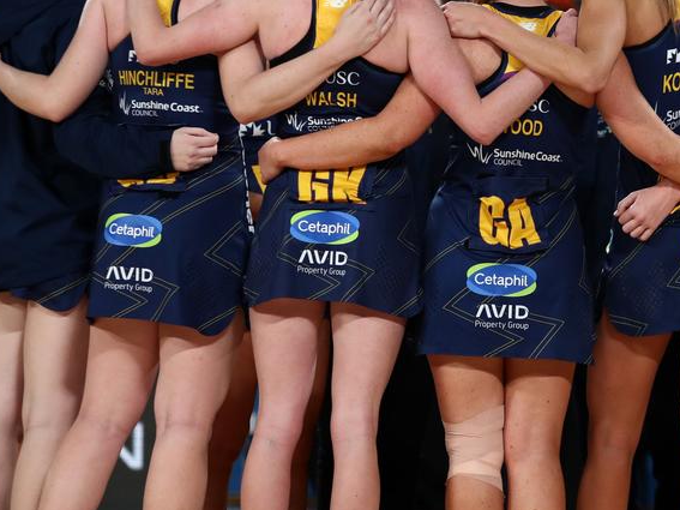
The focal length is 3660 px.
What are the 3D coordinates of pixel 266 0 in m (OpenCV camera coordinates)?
(-0.17, -0.59, 8.52)

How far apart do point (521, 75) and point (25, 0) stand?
4.51 feet

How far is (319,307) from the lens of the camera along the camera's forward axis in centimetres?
857

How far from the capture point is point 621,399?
8.81 metres

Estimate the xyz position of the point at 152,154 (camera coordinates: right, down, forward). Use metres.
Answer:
(-0.44, -0.24, 8.61)

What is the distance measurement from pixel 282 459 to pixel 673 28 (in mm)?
1367

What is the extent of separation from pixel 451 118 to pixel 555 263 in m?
0.42

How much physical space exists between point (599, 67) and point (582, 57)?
0.05 metres

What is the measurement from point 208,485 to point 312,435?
25.2 inches

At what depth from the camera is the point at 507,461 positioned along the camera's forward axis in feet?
28.3

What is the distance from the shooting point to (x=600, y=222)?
10.3 m

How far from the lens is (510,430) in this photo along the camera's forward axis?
28.2ft

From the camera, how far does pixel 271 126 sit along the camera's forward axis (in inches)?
349

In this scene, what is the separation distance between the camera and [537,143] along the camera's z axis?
28.1ft

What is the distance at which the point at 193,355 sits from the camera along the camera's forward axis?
28.6ft

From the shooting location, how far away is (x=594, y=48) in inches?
333

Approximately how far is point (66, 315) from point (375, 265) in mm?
962

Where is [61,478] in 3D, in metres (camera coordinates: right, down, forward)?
(-0.66, 0.53, 8.70)
